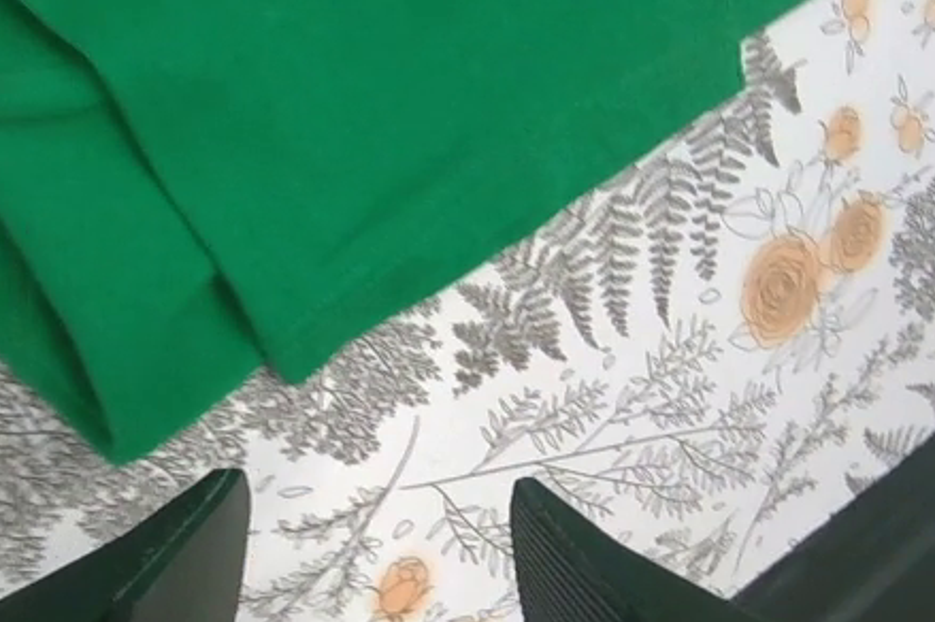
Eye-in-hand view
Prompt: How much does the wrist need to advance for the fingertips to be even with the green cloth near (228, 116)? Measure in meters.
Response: 0.082

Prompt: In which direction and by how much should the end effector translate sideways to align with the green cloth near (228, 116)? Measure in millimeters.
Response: left: 32

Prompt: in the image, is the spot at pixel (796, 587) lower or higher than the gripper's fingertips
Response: lower

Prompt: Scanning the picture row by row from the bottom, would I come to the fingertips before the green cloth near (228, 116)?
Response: yes

